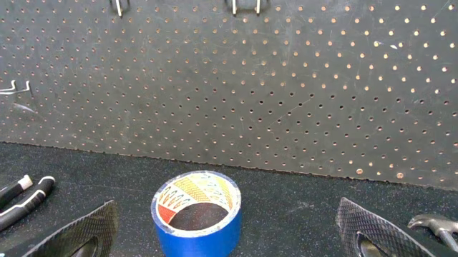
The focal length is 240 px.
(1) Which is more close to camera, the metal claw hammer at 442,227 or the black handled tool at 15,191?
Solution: metal claw hammer
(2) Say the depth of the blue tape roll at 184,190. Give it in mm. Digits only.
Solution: 278
